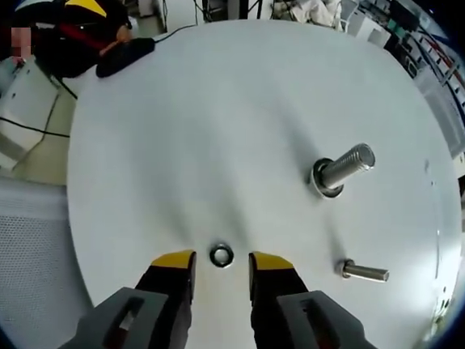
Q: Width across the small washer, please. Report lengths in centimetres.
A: 1.9 centimetres.
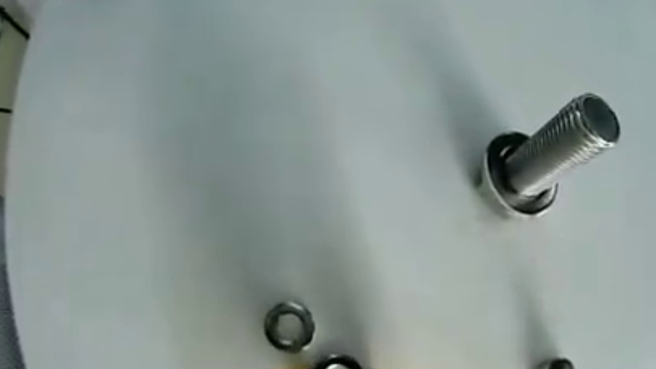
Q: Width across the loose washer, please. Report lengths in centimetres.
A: 2.0 centimetres.
